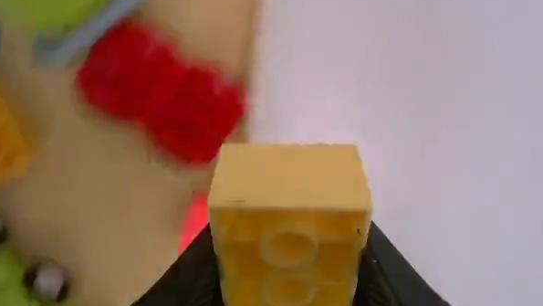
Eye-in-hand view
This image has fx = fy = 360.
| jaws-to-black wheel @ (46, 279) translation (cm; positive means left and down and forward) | [+15.2, +12.1, +8.1] |
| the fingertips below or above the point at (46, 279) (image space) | above |
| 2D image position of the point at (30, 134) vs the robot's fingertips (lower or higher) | higher |
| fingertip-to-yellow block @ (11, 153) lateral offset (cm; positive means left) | +15.8 |
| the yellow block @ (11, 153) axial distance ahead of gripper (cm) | 9.9 |
